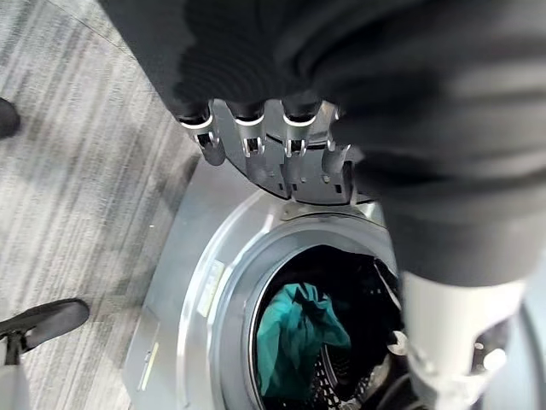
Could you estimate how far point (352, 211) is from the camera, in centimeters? ~31.3 cm
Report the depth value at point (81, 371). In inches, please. ~21.3 in
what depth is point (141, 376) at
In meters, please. ~0.464 m
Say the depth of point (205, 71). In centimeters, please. ~7.7 cm
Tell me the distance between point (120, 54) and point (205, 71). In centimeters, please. ~53.2 cm
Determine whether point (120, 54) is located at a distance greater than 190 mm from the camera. yes
